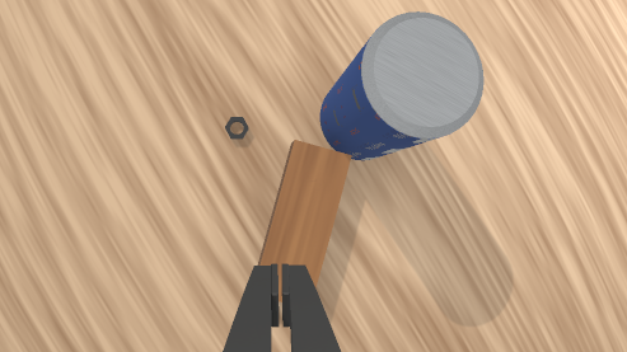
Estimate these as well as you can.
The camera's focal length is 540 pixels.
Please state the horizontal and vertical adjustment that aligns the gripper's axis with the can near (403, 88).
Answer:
Right by 49 millimetres, up by 46 millimetres.
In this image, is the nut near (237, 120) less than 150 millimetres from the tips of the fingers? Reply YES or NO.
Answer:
NO.
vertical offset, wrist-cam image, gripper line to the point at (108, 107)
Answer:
Up by 12 millimetres.
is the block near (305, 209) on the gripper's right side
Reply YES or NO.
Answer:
YES.
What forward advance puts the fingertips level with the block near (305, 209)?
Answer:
145 millimetres.
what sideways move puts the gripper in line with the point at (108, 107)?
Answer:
Left by 107 millimetres.
